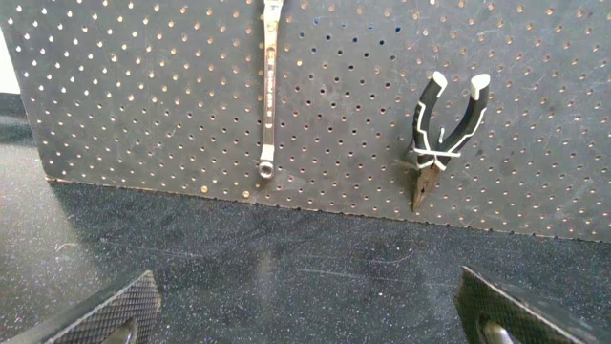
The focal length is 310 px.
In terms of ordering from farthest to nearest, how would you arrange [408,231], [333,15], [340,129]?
[408,231], [340,129], [333,15]

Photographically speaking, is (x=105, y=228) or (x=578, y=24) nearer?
(x=578, y=24)

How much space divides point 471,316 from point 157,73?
1.137 ft

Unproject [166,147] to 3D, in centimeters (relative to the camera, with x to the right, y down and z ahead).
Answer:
(-15.7, -3.0, 36.6)

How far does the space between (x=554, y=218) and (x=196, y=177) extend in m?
0.427

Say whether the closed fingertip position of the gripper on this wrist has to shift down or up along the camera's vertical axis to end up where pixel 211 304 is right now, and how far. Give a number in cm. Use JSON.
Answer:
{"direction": "down", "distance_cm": 7.6}

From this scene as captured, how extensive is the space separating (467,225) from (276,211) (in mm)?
232

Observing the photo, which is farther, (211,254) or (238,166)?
(238,166)

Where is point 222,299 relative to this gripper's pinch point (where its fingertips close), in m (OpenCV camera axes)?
(-0.066, 0.074, 0.171)

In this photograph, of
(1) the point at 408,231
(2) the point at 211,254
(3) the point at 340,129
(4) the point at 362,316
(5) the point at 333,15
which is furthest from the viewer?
(1) the point at 408,231

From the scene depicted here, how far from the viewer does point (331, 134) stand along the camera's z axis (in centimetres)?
34.1

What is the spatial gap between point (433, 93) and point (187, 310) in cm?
27.6

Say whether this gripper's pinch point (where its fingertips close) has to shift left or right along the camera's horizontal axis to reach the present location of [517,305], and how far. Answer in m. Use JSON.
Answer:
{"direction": "right", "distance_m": 0.048}

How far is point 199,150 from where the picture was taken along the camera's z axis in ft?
1.193

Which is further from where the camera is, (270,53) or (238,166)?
(238,166)

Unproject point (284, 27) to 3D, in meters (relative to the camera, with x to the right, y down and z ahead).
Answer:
(-0.014, -0.140, 0.296)

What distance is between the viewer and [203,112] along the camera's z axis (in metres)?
0.342

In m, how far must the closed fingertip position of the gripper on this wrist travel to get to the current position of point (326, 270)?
0.219

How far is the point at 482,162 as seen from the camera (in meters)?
0.337

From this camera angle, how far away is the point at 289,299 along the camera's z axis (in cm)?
27.2

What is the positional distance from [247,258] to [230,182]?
0.347ft

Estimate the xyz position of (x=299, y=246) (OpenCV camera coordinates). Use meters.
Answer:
(0.001, 0.078, 0.331)

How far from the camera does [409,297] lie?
284 mm

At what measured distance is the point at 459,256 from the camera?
33.7 centimetres

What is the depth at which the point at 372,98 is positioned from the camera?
319mm

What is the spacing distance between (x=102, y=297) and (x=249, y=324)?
7.62 inches

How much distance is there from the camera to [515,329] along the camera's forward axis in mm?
65
